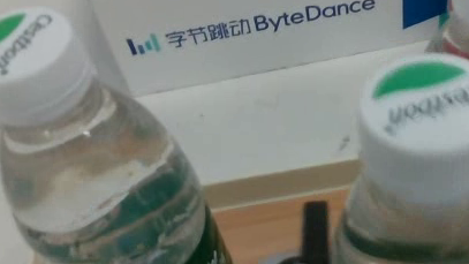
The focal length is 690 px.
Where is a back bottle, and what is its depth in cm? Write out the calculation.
Location: (84, 189)
Edges: (17, 225), (152, 115)
Size in the image = √((152 − 17)² + (225 − 115)²) = 174 px
Physical size ≈ 5.1 cm
Depth = focal length × physical size / size in the image = 690 × 5.1 / 174 = 20.2 cm
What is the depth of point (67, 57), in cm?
18.1
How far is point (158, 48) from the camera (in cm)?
42.2
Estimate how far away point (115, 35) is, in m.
0.409
